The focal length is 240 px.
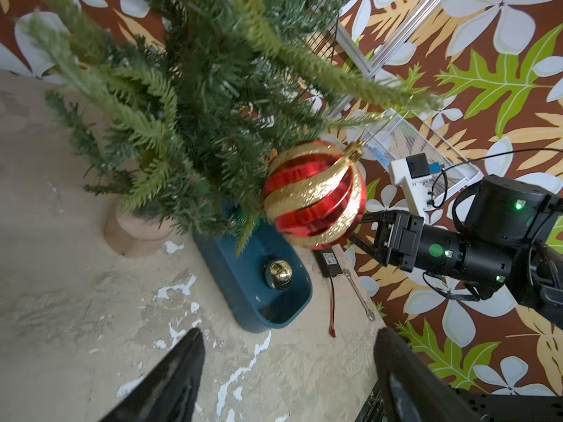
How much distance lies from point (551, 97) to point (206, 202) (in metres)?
0.79

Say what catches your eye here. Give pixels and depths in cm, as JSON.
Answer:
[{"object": "pot", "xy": [133, 234], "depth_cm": 31.5}]

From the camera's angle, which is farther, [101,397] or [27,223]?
[27,223]

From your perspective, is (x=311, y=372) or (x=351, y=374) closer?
(x=311, y=372)

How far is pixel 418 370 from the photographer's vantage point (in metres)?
0.07

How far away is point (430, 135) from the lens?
67.3cm

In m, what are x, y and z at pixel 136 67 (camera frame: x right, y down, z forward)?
(-0.093, -0.087, 0.155)

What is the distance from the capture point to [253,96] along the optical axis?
0.19 m

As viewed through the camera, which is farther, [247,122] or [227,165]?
[247,122]

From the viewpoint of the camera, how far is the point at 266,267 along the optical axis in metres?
0.49

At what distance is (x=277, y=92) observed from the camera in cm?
18.4

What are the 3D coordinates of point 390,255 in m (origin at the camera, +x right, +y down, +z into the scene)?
(0.136, 0.052, 0.291)

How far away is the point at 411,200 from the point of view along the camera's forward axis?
0.32 metres

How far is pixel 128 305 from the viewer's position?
1.020 feet

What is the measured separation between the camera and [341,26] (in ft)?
1.95

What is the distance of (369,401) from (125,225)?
21.57 inches

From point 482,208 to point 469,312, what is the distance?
0.52 meters

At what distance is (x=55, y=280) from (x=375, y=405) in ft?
1.91
